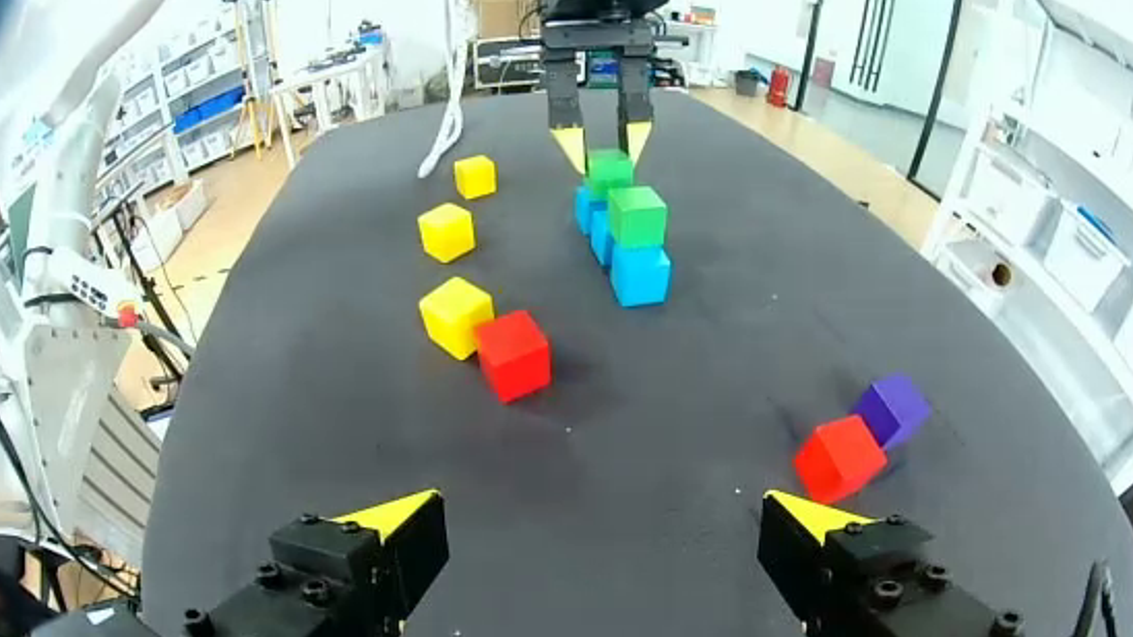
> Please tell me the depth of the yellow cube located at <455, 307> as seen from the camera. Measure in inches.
It's roughly 8.7 inches from the lens.
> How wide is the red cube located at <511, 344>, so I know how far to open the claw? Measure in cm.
It measures about 3.4 centimetres.
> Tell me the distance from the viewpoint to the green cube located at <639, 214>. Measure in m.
That's 0.250 metres.
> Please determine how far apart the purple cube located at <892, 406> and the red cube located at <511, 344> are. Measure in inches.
About 7.7 inches apart.
